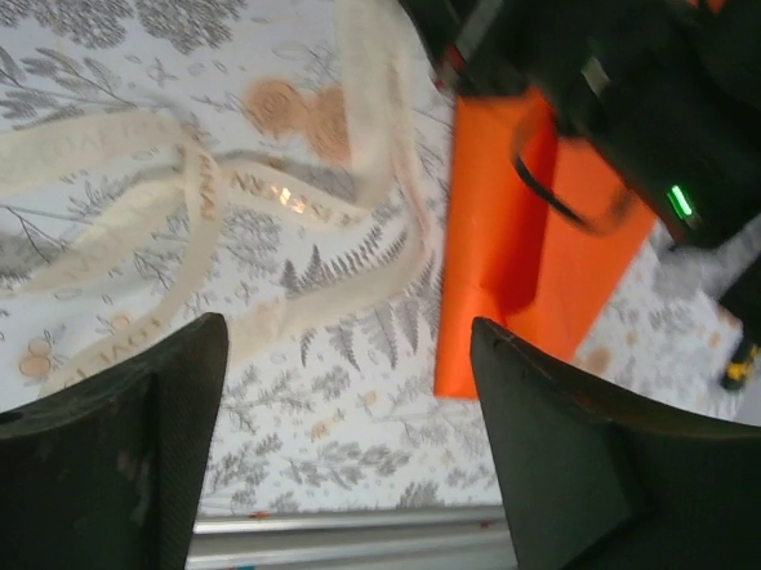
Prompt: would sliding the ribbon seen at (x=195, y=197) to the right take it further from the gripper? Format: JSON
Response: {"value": false}

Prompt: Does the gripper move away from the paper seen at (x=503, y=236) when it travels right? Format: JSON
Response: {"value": false}

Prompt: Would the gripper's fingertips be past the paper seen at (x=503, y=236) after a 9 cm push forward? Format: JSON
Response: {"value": false}

